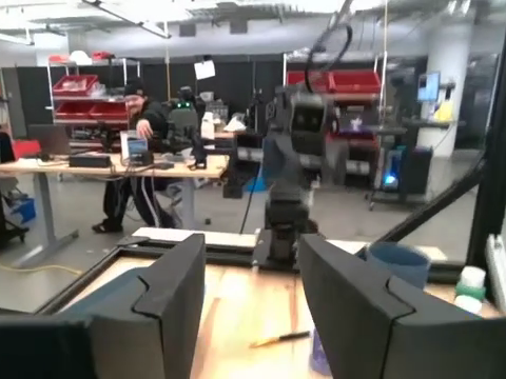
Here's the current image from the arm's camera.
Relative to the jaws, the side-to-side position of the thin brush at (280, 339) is 2.9 in to the right.
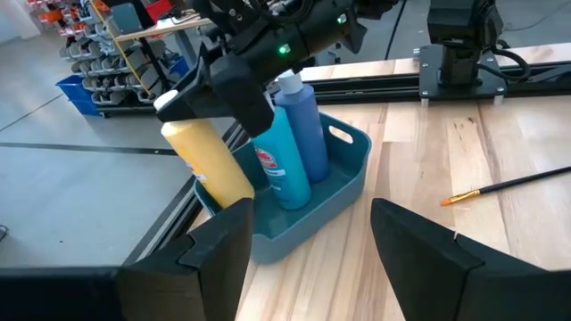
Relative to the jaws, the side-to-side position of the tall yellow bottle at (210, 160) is 3.8 in to the left.
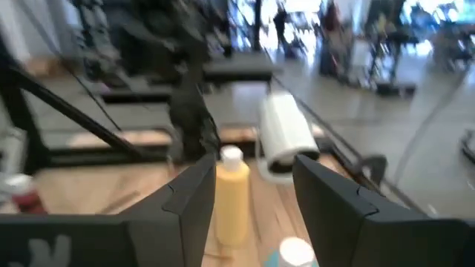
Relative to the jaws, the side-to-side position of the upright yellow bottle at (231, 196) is 0.6 in to the left.
